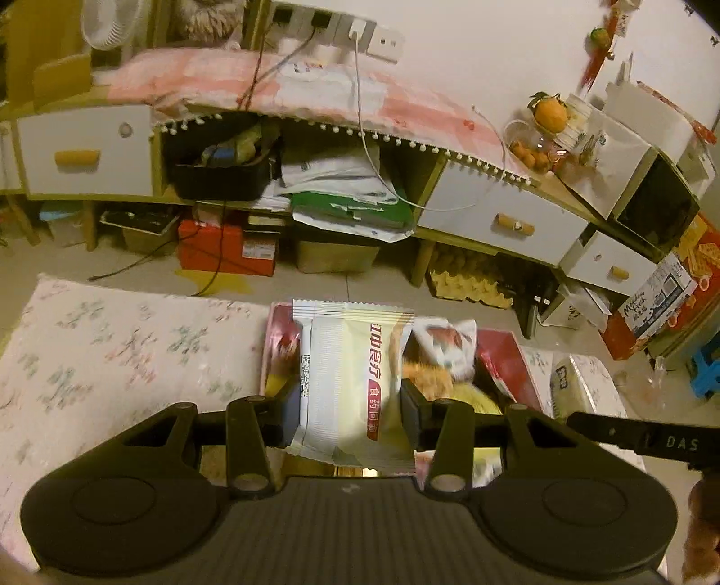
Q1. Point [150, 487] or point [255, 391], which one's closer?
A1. Point [150, 487].

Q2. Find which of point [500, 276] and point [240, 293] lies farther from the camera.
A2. Point [500, 276].

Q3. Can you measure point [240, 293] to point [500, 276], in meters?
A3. ~0.767 meters.

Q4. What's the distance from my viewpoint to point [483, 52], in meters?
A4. ~0.614 meters.

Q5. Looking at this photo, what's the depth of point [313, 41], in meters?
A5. ~0.587 meters.

